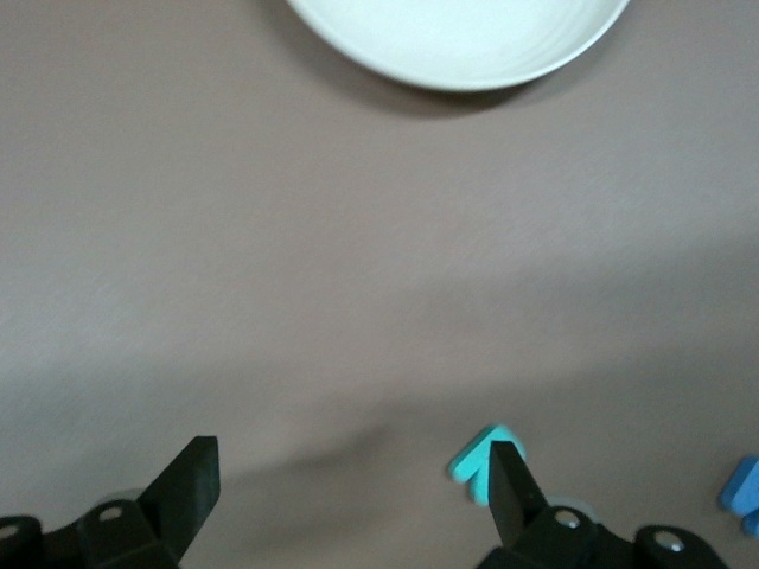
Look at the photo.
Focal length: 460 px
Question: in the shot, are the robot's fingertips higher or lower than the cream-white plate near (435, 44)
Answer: In the shot, the robot's fingertips appear lower than the cream-white plate near (435, 44).

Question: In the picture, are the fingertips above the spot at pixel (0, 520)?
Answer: Yep.

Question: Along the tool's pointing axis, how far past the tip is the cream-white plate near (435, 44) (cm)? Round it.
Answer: That'd be 9cm.

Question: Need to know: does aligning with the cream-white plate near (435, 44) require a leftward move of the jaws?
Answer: Nope

